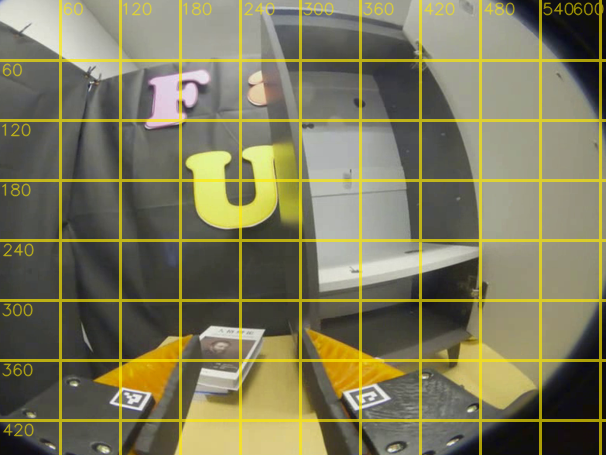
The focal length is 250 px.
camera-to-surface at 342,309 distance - 63.4cm.
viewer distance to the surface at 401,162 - 71.8cm.
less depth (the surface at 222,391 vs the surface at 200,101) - The surface at 222,391.
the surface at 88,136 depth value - 68.5cm.
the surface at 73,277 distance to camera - 60.7cm.
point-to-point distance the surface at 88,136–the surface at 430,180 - 128.0cm.
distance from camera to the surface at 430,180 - 58.8cm.
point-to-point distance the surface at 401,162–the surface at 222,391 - 83.9cm.
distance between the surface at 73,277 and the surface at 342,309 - 94.8cm.
